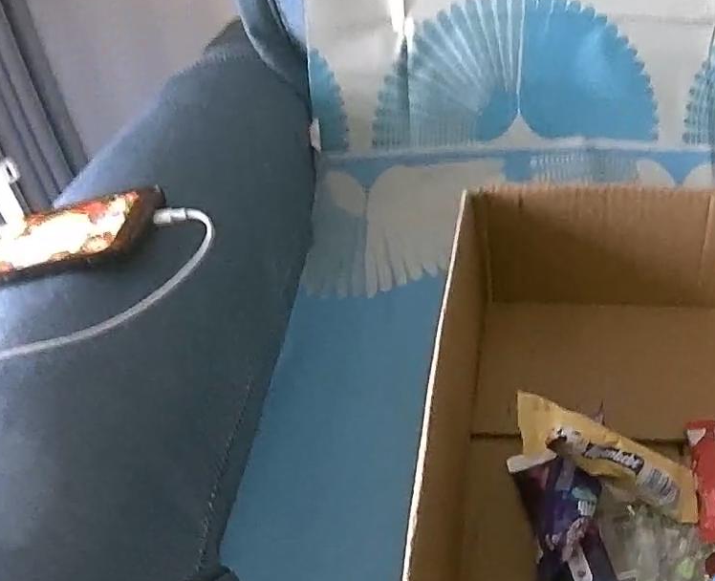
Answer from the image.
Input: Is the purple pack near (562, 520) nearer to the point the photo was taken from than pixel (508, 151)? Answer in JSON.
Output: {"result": true}
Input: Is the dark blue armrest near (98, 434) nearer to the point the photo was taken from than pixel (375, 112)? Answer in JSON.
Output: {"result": true}
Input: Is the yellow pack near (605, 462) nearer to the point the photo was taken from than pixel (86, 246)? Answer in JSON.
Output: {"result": true}
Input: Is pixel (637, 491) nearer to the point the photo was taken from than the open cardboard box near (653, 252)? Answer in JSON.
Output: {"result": true}
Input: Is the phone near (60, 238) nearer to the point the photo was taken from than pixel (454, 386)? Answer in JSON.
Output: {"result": false}
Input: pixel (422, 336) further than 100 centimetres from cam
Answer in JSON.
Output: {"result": false}
